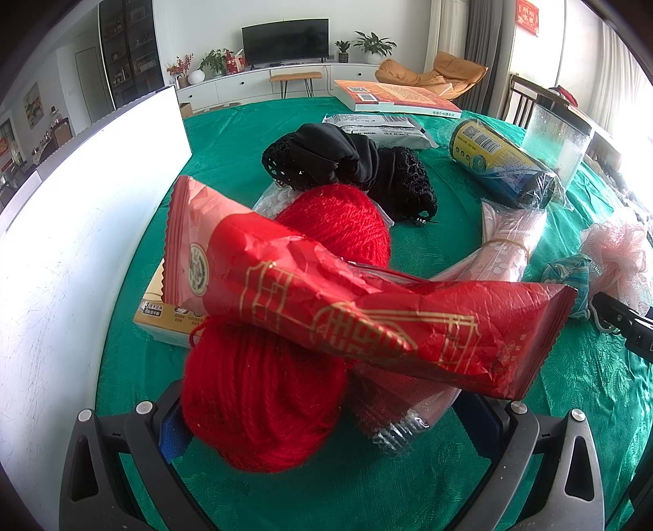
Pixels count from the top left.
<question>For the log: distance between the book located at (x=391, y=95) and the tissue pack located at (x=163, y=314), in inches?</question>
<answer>approx 17.2 in</answer>
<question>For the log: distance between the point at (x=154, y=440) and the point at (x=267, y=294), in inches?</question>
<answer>approx 2.2 in</answer>
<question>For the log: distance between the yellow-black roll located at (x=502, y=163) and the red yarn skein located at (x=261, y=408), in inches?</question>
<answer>approx 9.3 in</answer>
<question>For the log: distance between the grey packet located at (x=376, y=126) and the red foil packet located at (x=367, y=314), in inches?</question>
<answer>approx 10.0 in</answer>
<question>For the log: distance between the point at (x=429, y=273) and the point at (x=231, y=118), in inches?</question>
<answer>approx 15.3 in</answer>
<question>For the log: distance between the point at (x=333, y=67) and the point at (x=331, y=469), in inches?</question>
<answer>approx 110.3 in</answer>
